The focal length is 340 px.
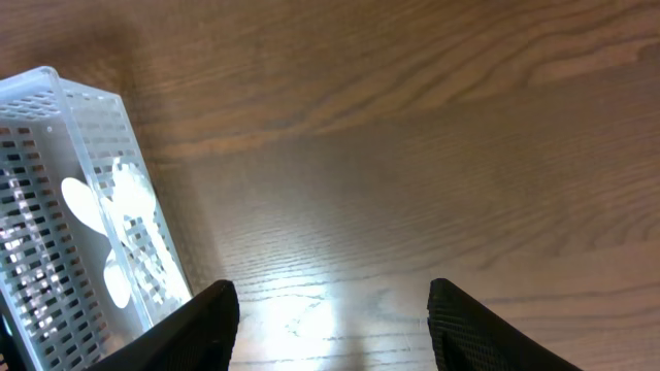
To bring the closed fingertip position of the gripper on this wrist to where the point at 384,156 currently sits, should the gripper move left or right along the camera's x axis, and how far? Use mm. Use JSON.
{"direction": "right", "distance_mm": 59}

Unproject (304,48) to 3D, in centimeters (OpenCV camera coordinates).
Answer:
(-2.2, -13.5, 33.4)

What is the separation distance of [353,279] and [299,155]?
5.83 inches

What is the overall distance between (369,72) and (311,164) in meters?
0.11

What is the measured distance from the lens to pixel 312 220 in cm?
36.0

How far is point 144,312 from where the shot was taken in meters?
0.29

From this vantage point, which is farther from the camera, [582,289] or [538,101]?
[582,289]

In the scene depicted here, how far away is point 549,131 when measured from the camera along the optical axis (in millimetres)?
331

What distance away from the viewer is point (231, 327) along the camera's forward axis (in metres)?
0.09

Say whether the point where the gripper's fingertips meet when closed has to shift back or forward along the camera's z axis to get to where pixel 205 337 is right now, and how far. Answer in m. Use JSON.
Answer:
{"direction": "back", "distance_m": 0.020}

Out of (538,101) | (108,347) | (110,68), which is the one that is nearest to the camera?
(538,101)

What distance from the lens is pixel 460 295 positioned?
3.20 inches

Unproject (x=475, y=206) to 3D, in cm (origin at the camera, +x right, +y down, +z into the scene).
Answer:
(15.5, 2.3, 34.7)

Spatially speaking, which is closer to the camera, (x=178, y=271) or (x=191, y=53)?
(x=191, y=53)

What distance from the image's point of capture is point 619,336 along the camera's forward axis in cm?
35.7

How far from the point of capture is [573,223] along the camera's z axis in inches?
13.47

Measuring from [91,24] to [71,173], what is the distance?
160 millimetres

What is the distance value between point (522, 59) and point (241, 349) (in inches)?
17.09

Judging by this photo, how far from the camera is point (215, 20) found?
335 mm

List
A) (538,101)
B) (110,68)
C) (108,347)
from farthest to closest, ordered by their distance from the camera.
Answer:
(108,347), (110,68), (538,101)

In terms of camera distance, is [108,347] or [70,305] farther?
[108,347]

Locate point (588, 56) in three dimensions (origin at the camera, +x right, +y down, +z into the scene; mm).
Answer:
(251, -123, 318)

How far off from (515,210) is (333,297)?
0.701 feet

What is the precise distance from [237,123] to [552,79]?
1.037ft

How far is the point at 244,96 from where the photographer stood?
1.132ft

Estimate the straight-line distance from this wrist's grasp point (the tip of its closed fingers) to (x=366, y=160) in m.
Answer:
0.26

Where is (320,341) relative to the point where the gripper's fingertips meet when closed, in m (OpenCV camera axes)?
(-0.008, 0.146, 0.287)
